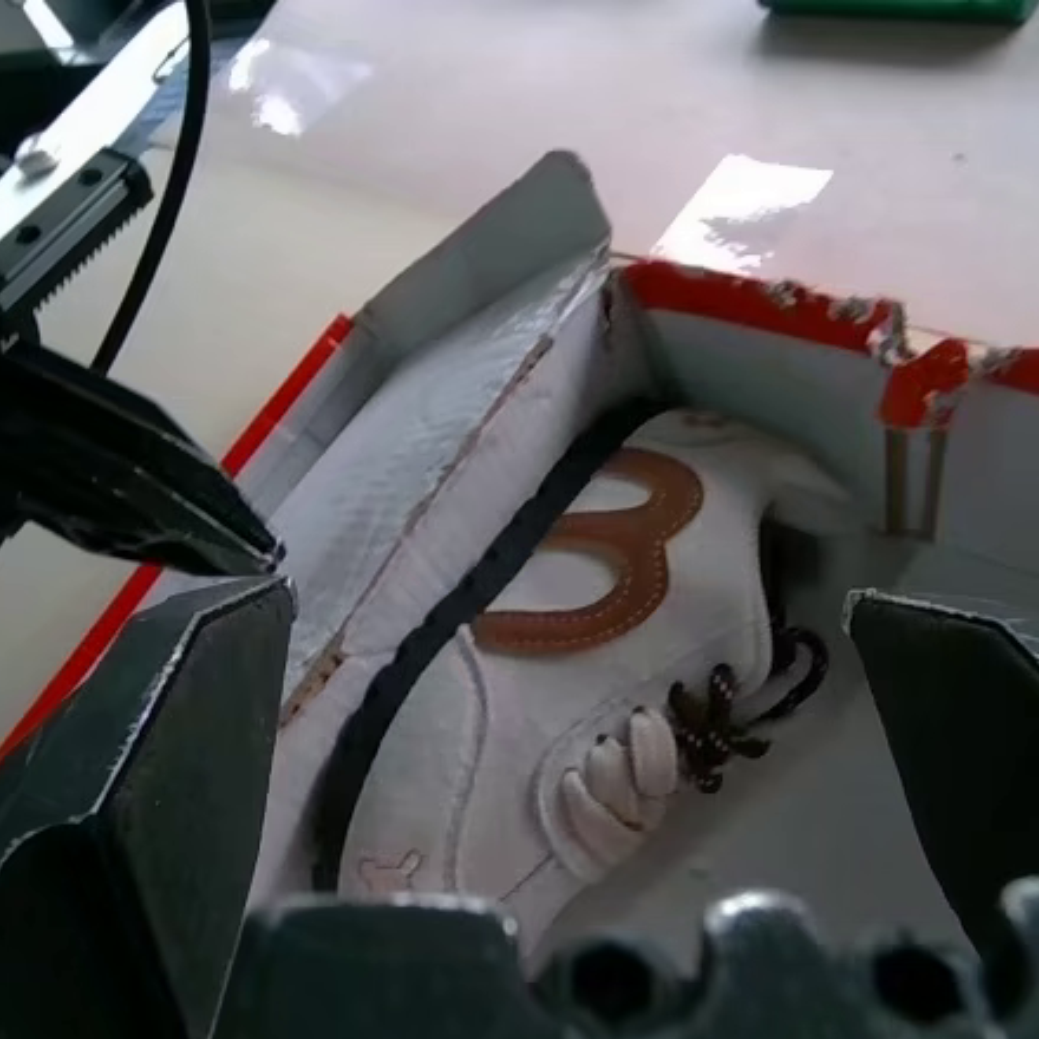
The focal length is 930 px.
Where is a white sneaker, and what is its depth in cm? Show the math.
Location: (532, 756)
Edges: (492, 602), (704, 790)
Size in pixels = sqrt((704 - 492)^2 + (790 - 602)^2) = 283 px
True size: about 6.0 cm
Distance = focal length * true size / size in pixels = 930 * 6.0 / 283 = 19.7 cm
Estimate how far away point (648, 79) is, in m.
0.36
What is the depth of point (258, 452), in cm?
25.9
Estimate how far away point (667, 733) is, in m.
0.18
